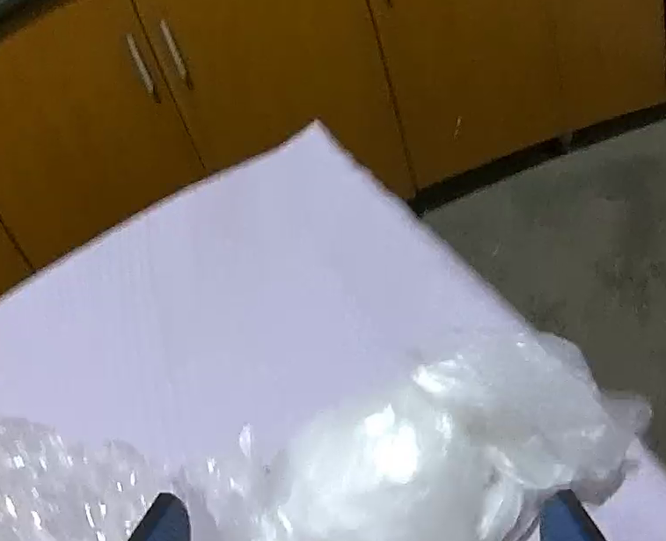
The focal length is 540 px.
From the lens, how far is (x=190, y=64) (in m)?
0.856

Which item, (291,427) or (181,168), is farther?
(181,168)

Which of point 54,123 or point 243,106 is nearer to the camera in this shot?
point 54,123

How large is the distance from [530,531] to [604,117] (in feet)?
4.385

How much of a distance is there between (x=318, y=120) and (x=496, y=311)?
2.862ft

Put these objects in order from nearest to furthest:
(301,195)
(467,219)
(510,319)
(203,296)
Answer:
1. (510,319)
2. (203,296)
3. (301,195)
4. (467,219)

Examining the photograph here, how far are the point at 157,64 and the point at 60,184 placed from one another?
265 millimetres

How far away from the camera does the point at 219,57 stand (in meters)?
0.867

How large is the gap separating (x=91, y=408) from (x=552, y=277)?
87.6 centimetres

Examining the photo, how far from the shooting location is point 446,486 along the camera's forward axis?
95mm

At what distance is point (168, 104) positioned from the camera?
2.872 feet

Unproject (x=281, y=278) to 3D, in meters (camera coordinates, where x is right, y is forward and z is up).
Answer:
(-0.023, 0.239, -0.003)

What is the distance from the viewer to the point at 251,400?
0.621ft

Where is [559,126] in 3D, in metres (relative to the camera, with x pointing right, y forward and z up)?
(0.524, 1.172, 0.359)

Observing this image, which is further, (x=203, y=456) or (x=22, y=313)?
(x=22, y=313)

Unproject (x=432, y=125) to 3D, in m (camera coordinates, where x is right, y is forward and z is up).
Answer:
(0.198, 1.072, 0.303)

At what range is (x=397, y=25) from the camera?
37.04 inches

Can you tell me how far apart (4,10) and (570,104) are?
1173 millimetres

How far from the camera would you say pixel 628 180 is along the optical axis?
110.0cm

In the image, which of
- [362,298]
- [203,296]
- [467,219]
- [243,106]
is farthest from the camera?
[467,219]

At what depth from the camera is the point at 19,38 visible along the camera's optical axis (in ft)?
2.365

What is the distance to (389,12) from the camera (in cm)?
92.4

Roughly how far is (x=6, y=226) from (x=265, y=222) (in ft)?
2.646
